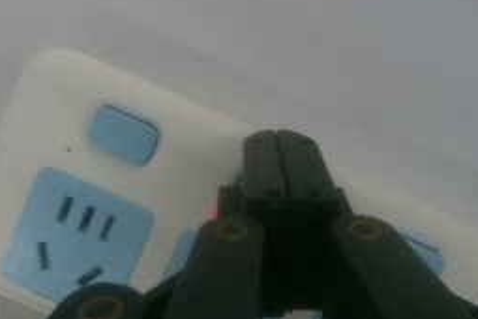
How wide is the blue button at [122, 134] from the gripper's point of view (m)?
0.012 m
